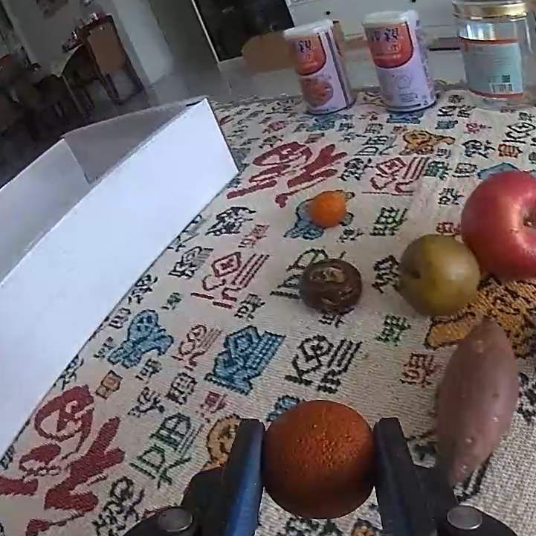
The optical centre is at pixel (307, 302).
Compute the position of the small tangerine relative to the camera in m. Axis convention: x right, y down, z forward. 0.008, -0.084, 0.360
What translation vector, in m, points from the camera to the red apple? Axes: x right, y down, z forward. 0.113, -0.052, 0.238
